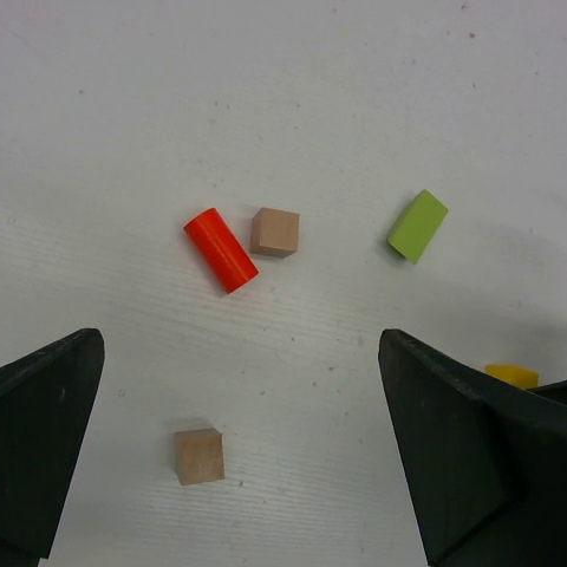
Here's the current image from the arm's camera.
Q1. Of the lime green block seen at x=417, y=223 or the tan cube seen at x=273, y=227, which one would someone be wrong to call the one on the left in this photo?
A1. The lime green block

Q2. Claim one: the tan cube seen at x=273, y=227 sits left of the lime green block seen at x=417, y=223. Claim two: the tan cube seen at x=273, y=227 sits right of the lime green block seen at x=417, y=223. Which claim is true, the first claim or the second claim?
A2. The first claim

